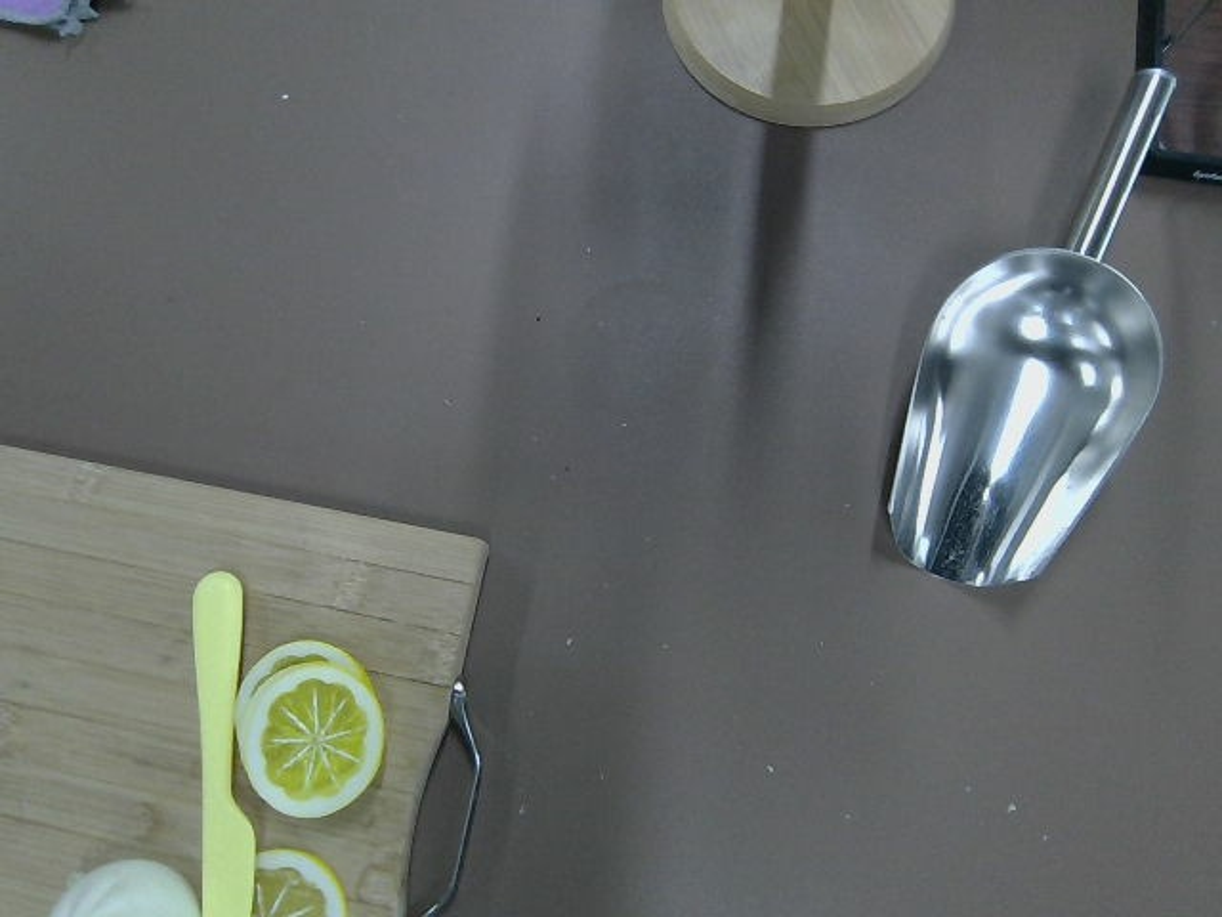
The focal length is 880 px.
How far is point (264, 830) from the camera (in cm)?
36.4
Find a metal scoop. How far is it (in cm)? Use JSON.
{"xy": [1041, 358], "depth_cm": 38.7}
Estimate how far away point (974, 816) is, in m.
0.376
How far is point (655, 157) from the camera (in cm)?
44.8
